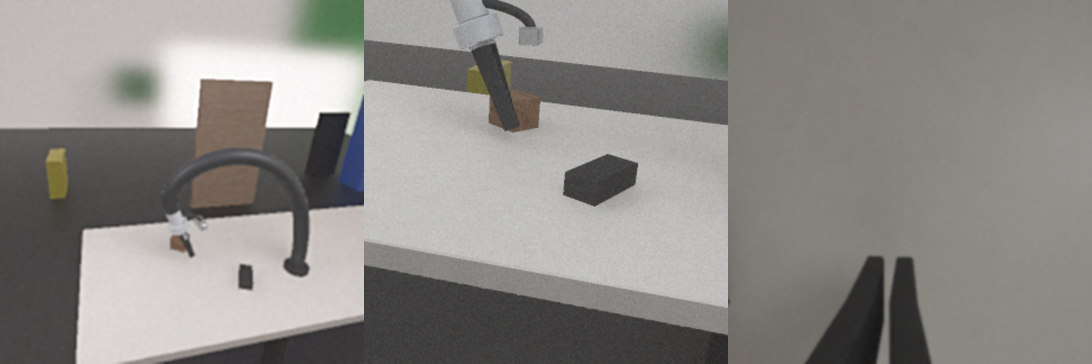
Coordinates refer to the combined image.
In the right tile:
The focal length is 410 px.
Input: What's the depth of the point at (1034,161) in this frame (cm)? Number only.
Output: 14.6
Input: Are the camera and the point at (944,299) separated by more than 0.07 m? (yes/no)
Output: Yes.
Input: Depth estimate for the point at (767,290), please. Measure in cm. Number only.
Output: 13.9
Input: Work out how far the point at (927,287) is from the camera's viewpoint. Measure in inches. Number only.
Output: 5.5
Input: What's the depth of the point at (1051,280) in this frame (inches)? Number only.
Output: 5.6
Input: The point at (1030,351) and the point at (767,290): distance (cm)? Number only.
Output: 9.2
